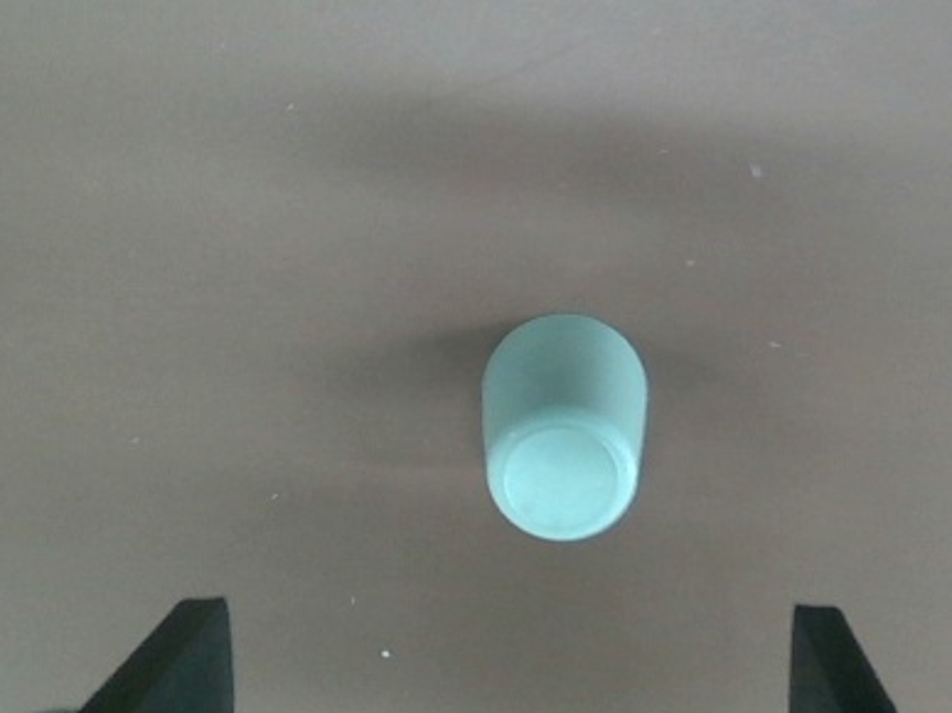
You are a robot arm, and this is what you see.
The left/right displacement of the light blue cup relative to the tool tip is 0.5 centimetres right.
The forward offset of the light blue cup from the gripper's fingertips along the approach axis is 21.2 centimetres.
